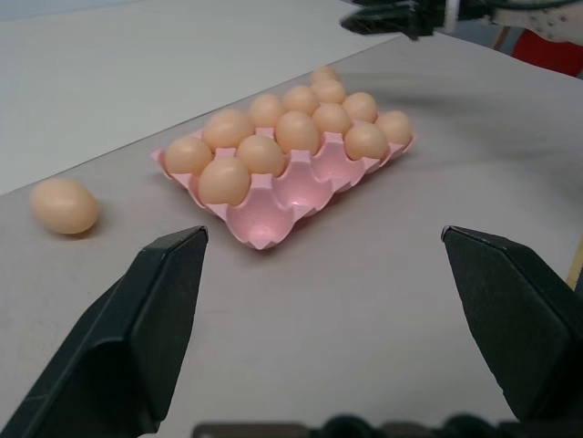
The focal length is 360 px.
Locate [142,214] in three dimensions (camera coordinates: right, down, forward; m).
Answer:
(-0.118, -0.005, 0.281)

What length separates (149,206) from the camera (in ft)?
0.943

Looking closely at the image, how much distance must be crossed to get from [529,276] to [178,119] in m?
0.372

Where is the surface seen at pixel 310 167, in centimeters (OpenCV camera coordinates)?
(1.5, -4.5, 29.9)

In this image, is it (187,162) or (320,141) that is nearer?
(187,162)

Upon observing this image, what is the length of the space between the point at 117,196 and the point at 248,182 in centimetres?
11.1

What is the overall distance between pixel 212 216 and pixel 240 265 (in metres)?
0.055

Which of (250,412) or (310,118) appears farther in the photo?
(310,118)

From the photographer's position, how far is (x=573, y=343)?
2.28 inches

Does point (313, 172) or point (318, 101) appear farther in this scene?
point (318, 101)

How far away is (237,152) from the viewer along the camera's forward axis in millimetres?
287

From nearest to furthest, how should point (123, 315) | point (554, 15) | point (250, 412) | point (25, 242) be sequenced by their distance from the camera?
point (123, 315) < point (250, 412) < point (25, 242) < point (554, 15)

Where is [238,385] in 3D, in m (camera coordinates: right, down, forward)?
(-0.030, 0.093, 0.200)

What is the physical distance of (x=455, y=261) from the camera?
0.100m

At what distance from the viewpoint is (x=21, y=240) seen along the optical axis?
9.74 inches

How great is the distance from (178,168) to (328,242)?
0.428ft

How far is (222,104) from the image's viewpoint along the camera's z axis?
1.345ft

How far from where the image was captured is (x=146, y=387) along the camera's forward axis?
6.4cm

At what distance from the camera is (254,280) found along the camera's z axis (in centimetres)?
25.2

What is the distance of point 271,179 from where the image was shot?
0.280 m

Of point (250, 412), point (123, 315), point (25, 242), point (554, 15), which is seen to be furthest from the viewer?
point (554, 15)

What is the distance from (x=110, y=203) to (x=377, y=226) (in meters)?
0.220

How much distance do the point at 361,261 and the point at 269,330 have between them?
0.303 ft
